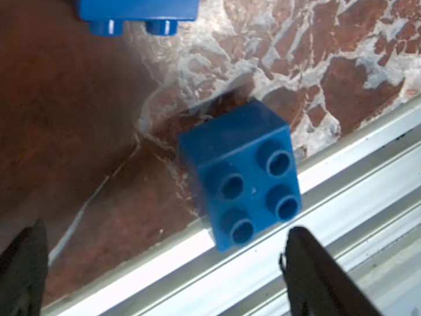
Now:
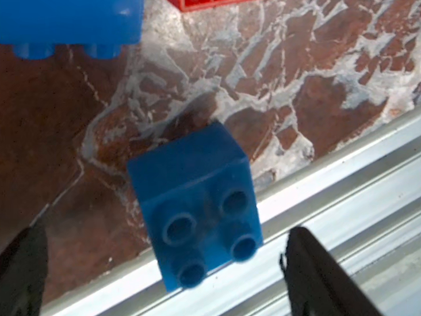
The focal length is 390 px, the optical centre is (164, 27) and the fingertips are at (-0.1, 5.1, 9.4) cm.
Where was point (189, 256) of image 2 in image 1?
[239, 216]
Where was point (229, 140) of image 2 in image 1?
[269, 112]
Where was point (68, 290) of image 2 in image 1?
[124, 260]
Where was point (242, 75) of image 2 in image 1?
[276, 57]
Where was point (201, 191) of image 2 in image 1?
[249, 154]
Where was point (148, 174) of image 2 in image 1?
[198, 144]
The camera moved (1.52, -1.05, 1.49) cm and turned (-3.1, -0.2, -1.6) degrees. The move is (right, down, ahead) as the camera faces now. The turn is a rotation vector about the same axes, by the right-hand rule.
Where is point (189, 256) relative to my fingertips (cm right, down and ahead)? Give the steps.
In image 1: (239, 216)
Lens distortion: small
Corrected for the turn = (239, 216) rotated by (3.1, 0.2, 1.6) degrees = (234, 193)
Disparity in y = 193 - 256 = -63 px
Pixels from centre = 193 - 27 = 166 px
Depth = (focal length * move down - pixels from centre * move ahead) / disparity = (390 * (-1.05) - 166 * 1.49) / (-63) = (-409.5 - 247.34) / (-63) = -656.84 / (-63) = 10.4 cm
Right of the camera ~ 0.7 cm
Down from the camera ~ 5.7 cm
Offset = (right, down, depth) - fingertips = (0.7, 5.7, 10.4) - (-0.1, 5.1, 9.4) = (0.8, 0.6, 1.0) cm
If I closed now, would that point be between the fingertips? maybe
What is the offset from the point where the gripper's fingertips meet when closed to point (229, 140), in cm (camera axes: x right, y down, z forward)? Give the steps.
In image 1: (269, 112)
Lens distortion: small
Corrected for the turn = (269, 112) rotated by (3.1, 0.2, 1.6) degrees = (267, 93)
Disparity in y = 93 - 140 = -47 px
Pixels from centre = 93 - 27 = 66 px
Depth = (focal length * move down - pixels from centre * move ahead) / disparity = (390 * (-1.05) - 66 * 1.49) / (-47) = (-409.5 - 98.34) / (-47) = -507.84 / (-47) = 10.8 cm
Right of the camera ~ 1.8 cm
Down from the camera ~ 2.9 cm
Offset = (right, down, depth) - fingertips = (1.8, 2.9, 10.8) - (-0.1, 5.1, 9.4) = (1.9, -2.2, 1.4) cm
If I closed now, would that point be between the fingertips? no
